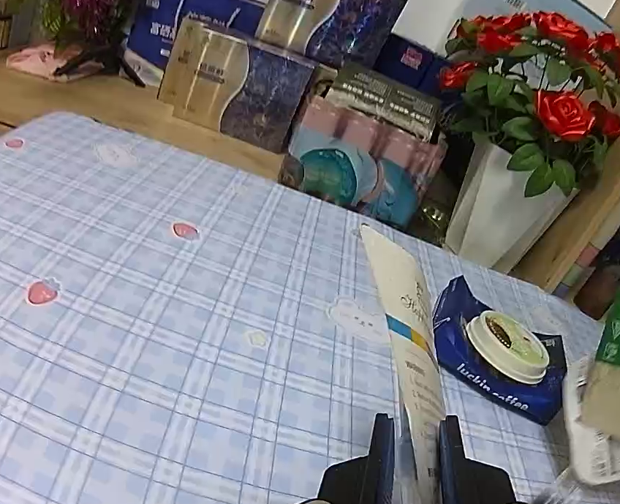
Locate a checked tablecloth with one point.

(74, 279)

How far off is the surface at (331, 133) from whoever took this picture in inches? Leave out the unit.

23.1

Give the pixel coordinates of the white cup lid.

(505, 344)

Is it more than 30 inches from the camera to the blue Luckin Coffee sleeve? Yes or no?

no

